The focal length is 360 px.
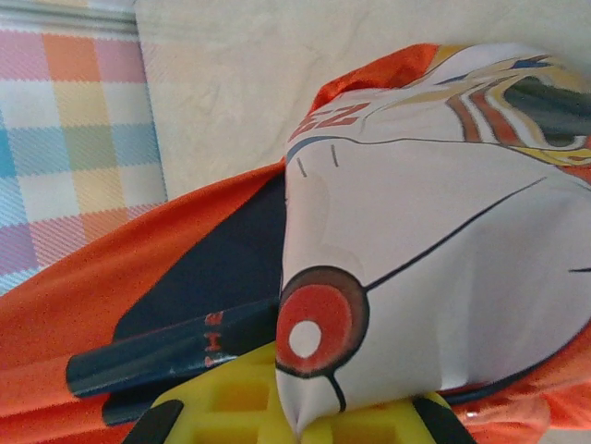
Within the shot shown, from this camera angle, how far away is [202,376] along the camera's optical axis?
71 millimetres

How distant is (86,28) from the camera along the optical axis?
2.349 feet

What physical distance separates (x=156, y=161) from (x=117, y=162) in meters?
0.081

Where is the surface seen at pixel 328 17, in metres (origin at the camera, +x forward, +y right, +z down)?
(0.294, 0.030, -0.168)

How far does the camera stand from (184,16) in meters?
0.520

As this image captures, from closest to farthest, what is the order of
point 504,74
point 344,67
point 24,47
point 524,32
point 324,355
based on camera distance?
1. point 324,355
2. point 504,74
3. point 524,32
4. point 344,67
5. point 24,47

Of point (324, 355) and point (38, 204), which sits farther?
point (38, 204)

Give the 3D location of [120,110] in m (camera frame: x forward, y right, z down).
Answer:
(0.765, -0.363, -0.239)

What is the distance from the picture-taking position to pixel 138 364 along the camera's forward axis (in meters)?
0.094

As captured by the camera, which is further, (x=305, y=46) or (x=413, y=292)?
(x=305, y=46)

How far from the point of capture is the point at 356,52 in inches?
10.89

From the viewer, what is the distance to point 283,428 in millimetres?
56

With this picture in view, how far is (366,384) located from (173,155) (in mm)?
678

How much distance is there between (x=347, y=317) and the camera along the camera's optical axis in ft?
0.204

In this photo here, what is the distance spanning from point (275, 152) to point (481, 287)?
34.2cm

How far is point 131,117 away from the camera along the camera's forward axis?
2.556 feet

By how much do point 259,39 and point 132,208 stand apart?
53.5 centimetres
